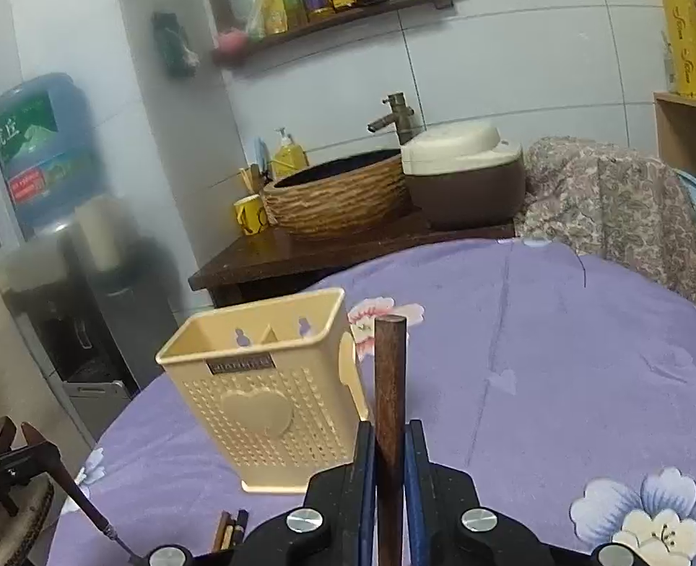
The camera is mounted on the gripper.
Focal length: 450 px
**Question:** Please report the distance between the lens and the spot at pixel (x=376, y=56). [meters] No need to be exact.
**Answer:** The camera is 1.16 meters from the spot at pixel (x=376, y=56).

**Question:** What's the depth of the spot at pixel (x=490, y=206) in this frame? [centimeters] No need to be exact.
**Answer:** 80 centimeters.

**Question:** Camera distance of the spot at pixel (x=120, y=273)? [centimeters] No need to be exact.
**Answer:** I'd say 97 centimeters.

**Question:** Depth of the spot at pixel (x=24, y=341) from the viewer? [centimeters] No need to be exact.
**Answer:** 103 centimeters from the camera.

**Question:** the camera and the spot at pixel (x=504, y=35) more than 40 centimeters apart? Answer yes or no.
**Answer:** Yes.

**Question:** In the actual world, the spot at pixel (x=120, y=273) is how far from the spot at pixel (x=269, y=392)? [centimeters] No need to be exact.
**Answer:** Close to 84 centimeters.

